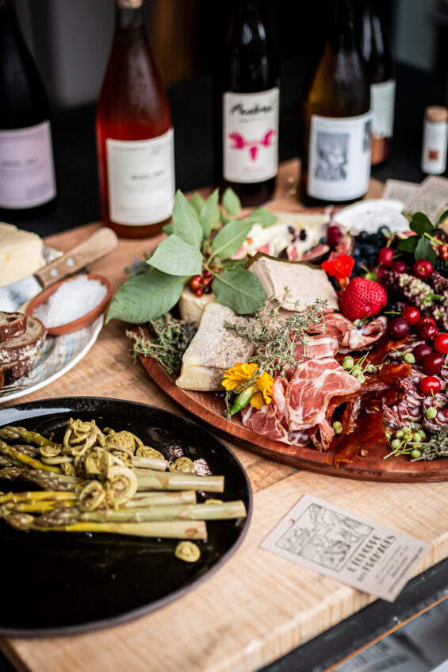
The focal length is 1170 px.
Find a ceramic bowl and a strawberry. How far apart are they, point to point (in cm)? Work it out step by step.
Ceramic bowl: at (80, 320), depth ≈ 85.9 cm
Strawberry: at (362, 298), depth ≈ 81.7 cm
Offset across the image ≈ 20.2 cm
Depth offset = 85.9 − 81.7 = 4.2 cm
Total distance = √(offset across the image² + depth offset²) = √(20.2² + 4.2²) = 20.6 cm
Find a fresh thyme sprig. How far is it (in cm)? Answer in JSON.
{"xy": [279, 333], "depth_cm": 76.5}
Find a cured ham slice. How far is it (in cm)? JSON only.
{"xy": [315, 391], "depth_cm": 74.5}
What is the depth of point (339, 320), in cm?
81.5
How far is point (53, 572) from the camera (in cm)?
66.7
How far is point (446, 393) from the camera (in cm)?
76.6
